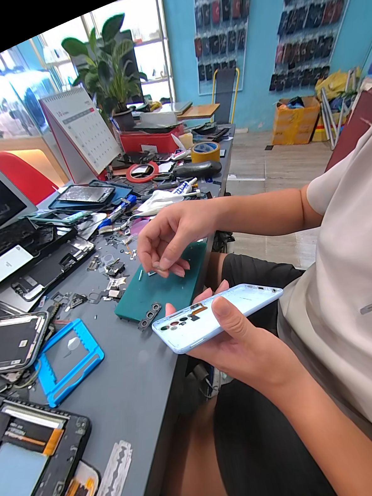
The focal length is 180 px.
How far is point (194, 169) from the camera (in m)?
0.515
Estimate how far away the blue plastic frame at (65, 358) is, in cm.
23.7
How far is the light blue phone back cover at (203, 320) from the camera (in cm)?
22.4
